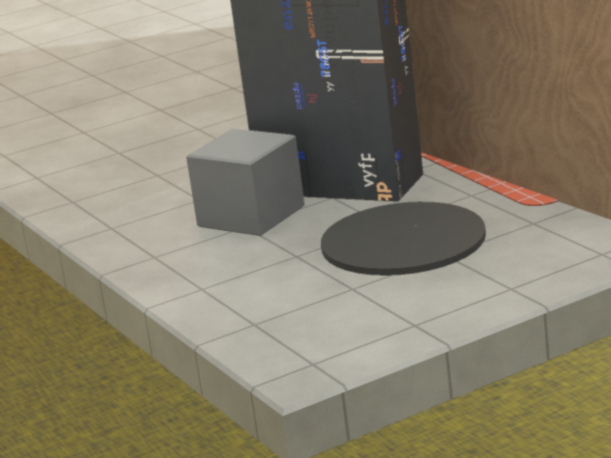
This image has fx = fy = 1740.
> The coaster at 403,239 from point 261,221, distance, in cm?
8.4
> I'd like the distance from the camera to the coaster at 403,239. [cm]
92.1
> I'd like the distance from the camera to point 329,114. [cm]
97.4
> Estimate depth: the cube at 245,181. [cm]
94.7
> How far away does point 536,193 sit from the point where this was shot, in cm?
96.4
> For this image, is point 469,456 less than 270 centimetres away from the camera? Yes or no?
Yes
> Between point 235,118 and point 261,221, which is further from where the shot was taken?
point 235,118
